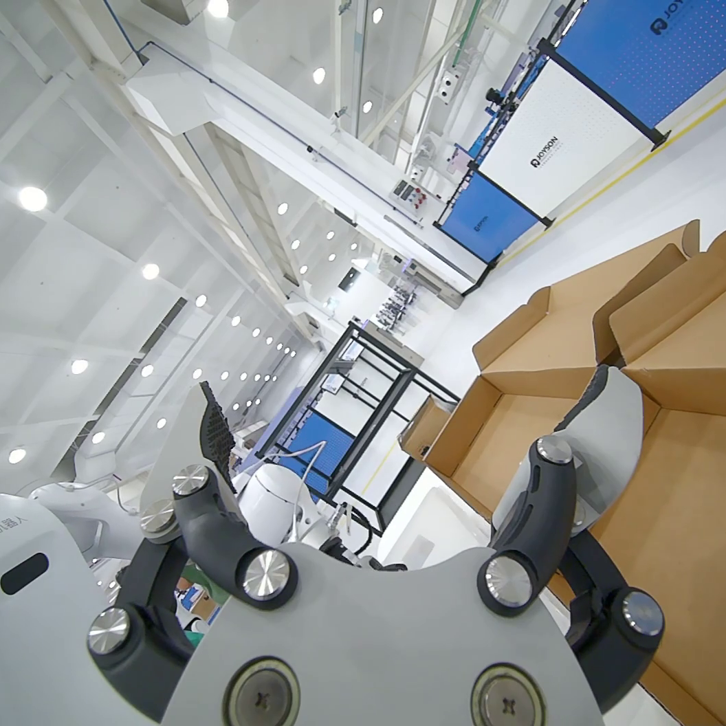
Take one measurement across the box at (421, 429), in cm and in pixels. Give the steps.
Real size ≈ 29.1 cm
Edges: (407, 452), (440, 401)
Size in pixels = √((440 − 407)² + (452 − 401)²) = 61 px
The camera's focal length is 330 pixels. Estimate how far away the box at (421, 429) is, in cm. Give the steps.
Distance from the camera = focal length × real size ÷ size in pixels = 330 × 29.1 ÷ 61 = 157.4 cm
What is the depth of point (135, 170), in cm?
273.9
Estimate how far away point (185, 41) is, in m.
2.203
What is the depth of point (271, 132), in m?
2.701
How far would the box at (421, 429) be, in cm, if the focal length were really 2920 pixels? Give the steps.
Distance from the camera = focal length × real size ÷ size in pixels = 2920 × 29.1 ÷ 61 = 1393.0 cm
